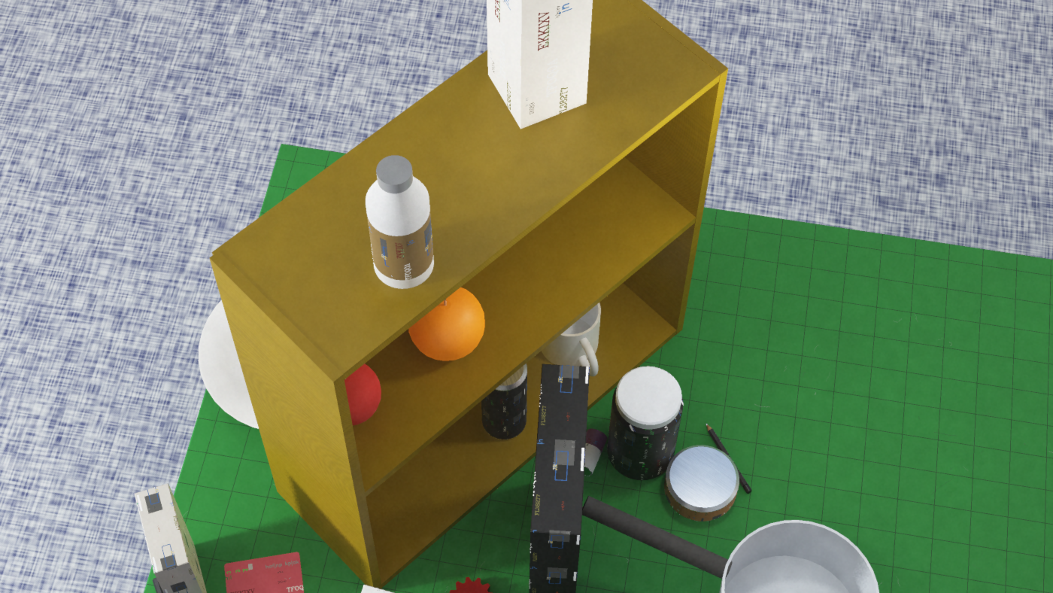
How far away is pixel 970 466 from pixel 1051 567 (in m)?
0.148

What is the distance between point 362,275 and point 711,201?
1487 mm

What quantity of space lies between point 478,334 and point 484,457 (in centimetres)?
29.8

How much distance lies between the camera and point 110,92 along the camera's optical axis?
304.8cm

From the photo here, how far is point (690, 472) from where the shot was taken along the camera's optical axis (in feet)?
6.451

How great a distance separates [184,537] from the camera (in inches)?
71.33

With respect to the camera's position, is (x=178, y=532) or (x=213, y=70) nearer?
(x=178, y=532)

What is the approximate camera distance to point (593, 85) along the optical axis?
1646 mm

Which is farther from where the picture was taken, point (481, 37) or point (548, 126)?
point (481, 37)

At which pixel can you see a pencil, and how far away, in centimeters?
[723,449], 201.3 centimeters

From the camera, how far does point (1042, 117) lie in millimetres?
3034

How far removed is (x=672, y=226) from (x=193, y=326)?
1.184m

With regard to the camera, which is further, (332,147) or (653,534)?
(332,147)

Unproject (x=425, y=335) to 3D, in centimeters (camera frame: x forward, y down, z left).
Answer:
(172.8, 3.9, 10.3)

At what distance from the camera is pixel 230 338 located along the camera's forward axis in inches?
81.93

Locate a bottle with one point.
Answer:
(399, 225)

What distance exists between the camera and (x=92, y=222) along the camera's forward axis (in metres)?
2.907

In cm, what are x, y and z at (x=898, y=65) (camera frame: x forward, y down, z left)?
(309.1, -41.9, -67.6)

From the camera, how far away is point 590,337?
201.7 centimetres
